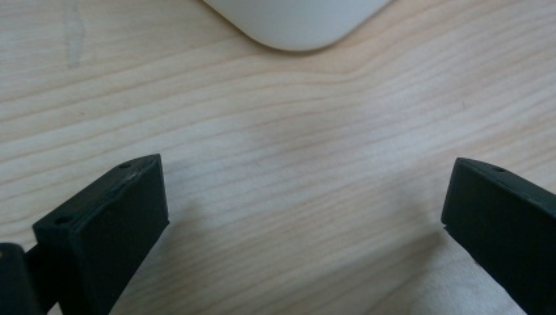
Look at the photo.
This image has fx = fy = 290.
Comparing the point at (324, 63) with the point at (353, 189), the nearer to the camera is the point at (353, 189).
The point at (399, 187) has a depth from the camera of 0.11 metres.
The point at (324, 63) and the point at (192, 160) are 0.07 metres apart.
The camera sees the point at (449, 84) at a depth of 0.12 metres.
From the viewpoint of this photo, the point at (192, 160) is 0.11 metres away.
The point at (189, 150) has a depth from the camera of 0.11 metres.
The range from the camera to the point at (293, 284) is 0.09 metres.
